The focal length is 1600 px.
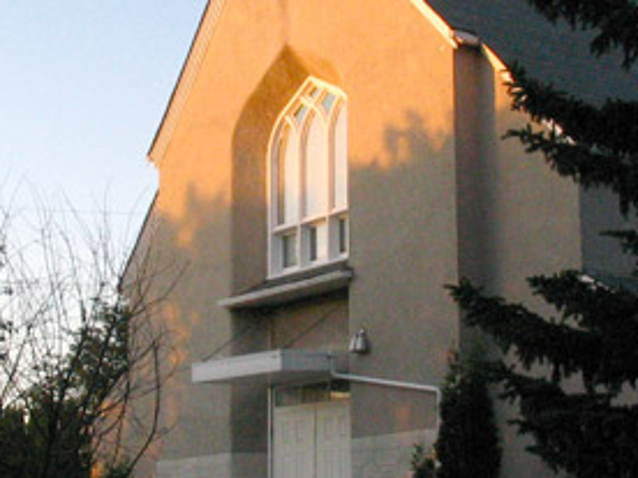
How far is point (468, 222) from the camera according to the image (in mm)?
19224

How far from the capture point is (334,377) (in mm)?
20779

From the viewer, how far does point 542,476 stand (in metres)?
18.0

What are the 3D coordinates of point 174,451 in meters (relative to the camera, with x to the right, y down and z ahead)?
(-2.15, 3.16, 23.84)

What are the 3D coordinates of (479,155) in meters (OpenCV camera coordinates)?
(1.95, -1.01, 19.52)

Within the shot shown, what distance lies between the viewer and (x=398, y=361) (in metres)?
19.7

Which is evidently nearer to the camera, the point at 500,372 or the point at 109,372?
the point at 500,372

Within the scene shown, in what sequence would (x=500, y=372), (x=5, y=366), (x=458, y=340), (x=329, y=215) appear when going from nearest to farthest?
(x=500, y=372) → (x=5, y=366) → (x=458, y=340) → (x=329, y=215)

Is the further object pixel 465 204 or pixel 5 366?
pixel 465 204

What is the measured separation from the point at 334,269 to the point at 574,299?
11.1 metres

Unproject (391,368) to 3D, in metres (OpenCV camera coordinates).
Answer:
(0.89, 1.59, 19.80)

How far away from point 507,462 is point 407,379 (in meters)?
1.82

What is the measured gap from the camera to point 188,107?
24444mm

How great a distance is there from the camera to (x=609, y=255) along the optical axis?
18.1m

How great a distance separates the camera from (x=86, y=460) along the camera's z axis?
14565mm

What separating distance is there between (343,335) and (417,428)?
8.28 ft

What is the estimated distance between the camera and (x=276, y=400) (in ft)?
74.6

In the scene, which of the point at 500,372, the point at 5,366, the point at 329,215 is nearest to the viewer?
the point at 500,372

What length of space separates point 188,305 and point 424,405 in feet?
18.3

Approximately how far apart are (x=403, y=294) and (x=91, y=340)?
608cm

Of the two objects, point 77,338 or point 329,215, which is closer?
point 77,338

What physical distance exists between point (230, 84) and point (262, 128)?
2.63 feet

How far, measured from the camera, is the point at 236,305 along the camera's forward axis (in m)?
22.8
